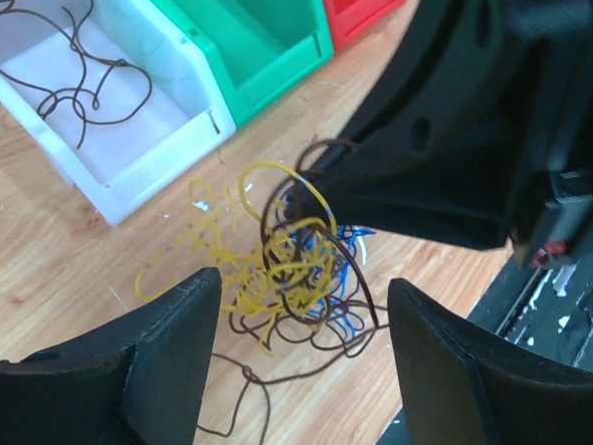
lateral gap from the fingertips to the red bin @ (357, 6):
4.3 centimeters right
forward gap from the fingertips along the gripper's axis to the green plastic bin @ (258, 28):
32.7 centimeters
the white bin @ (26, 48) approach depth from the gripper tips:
24.5 centimeters
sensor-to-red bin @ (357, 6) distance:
39.3 centimeters
